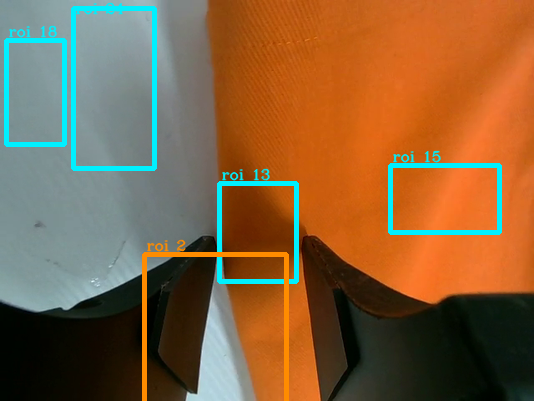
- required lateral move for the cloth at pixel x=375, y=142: right
